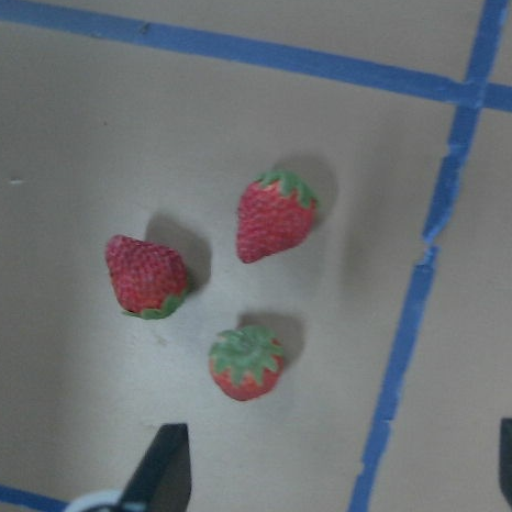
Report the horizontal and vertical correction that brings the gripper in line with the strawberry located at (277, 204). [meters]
left: 0.022 meters, then up: 0.071 meters

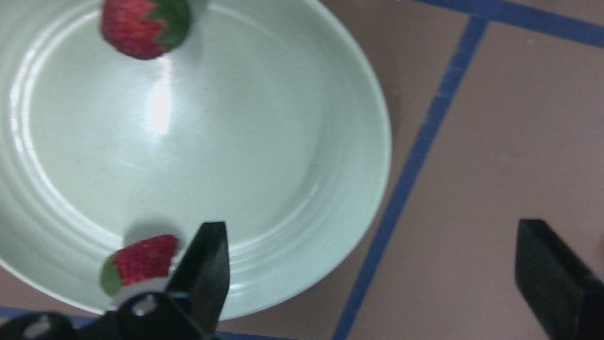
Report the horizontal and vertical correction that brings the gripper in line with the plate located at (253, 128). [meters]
left: 0.051 meters, then up: 0.019 meters

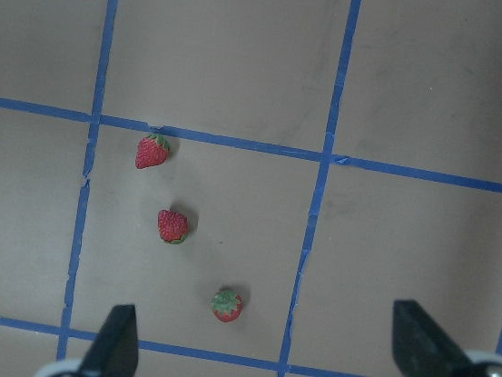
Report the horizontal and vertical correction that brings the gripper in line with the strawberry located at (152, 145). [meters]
left: 0.090 meters, then up: 0.045 meters

